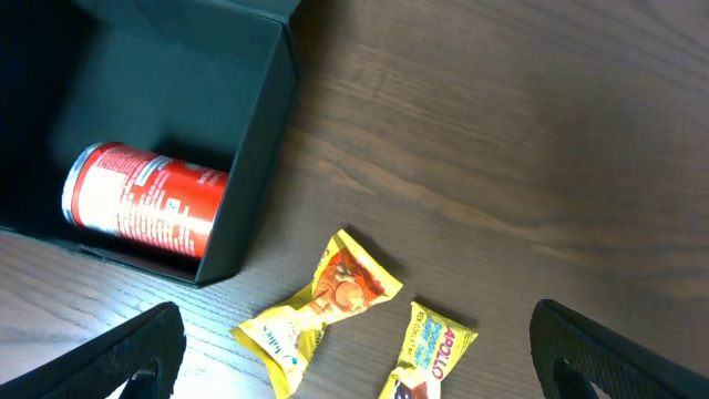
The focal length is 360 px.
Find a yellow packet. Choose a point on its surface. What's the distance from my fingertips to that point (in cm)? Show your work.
Where the fingertips would meet: at (350, 329), depth ≈ 9.5 cm
Yellow packet: at (352, 284), depth ≈ 26.3 cm
Ahead = object depth - fingertip depth = 26.3 - 9.5 = 16.8 cm
Right of the fingertips ≈ 0.1 cm
Down from the fingertips ≈ 2.9 cm
Distance = sqrt(ahead^2 + right^2 + down^2) = sqrt(16.8^2 + 0.1^2 + 2.9^2) = 17.0 cm
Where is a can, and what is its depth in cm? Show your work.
Location: (141, 195)
Edge pixels: (68, 175), (215, 217)
Span in the image = sqrt((215 - 68)^2 + (217 - 175)^2) = 153 px
Physical span ≈ 10.1 cm
Depth = focal length * physical span / span in the image = 360 * 10.1 / 153 = 23.8 cm
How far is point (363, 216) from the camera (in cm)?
30.6
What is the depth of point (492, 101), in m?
0.32
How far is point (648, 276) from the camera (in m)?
0.31
